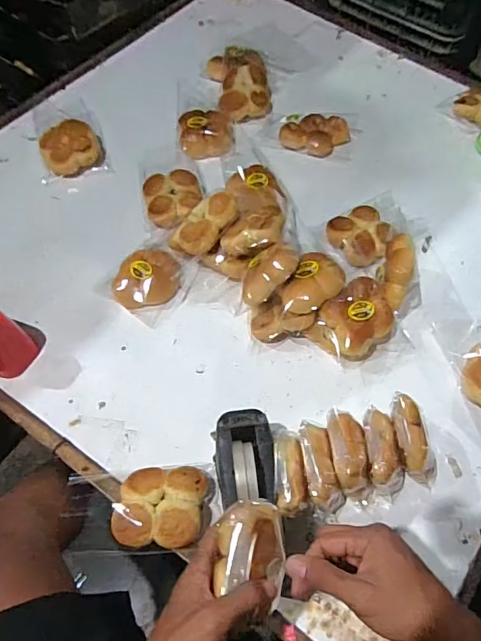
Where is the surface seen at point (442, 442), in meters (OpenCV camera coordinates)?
(0.303, 0.184, 0.644)

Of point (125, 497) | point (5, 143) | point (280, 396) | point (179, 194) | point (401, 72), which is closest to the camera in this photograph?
point (125, 497)

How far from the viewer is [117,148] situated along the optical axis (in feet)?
3.285

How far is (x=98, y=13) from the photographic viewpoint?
1.209 metres

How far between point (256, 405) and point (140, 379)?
0.191 metres

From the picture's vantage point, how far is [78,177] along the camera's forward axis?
962 millimetres

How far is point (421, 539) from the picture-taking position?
56.3cm

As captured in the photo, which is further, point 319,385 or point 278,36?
point 278,36

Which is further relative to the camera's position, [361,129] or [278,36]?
[278,36]

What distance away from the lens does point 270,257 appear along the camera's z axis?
2.376 ft

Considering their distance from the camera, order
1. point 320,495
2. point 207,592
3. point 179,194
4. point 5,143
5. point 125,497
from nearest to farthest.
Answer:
point 207,592, point 320,495, point 125,497, point 179,194, point 5,143

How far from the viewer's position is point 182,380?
73.2 cm

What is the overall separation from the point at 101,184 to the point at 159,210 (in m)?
0.147

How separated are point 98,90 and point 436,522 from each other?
1.064 meters

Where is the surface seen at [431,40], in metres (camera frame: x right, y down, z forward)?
(0.503, -0.715, 1.282)

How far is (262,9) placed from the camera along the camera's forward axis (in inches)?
48.83

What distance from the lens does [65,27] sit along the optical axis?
1.171 metres

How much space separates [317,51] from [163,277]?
729 millimetres

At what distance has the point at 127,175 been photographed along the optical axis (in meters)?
0.952

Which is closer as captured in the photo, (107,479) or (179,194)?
(107,479)

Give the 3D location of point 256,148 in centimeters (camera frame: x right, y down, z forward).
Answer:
(3.7, -33.8, 99.7)

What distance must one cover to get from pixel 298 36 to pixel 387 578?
1224 mm

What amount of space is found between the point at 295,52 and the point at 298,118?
0.836 feet
